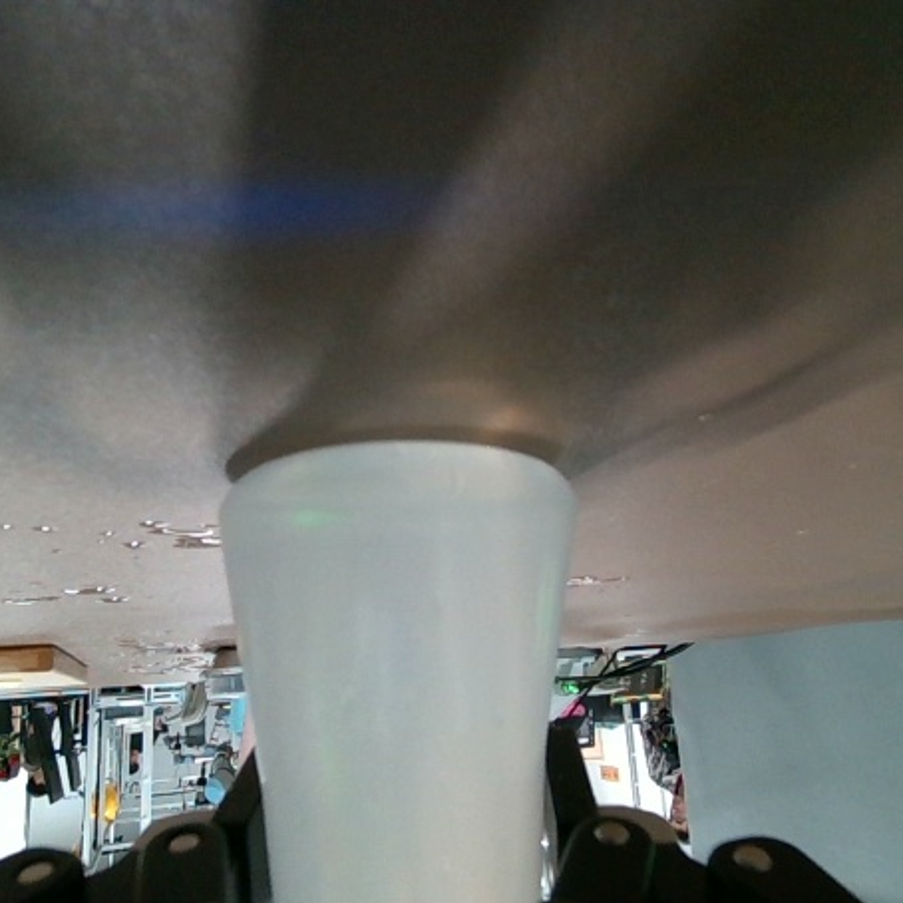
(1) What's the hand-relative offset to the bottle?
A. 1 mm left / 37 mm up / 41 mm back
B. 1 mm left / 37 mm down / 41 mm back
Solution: A. 1 mm left / 37 mm up / 41 mm back
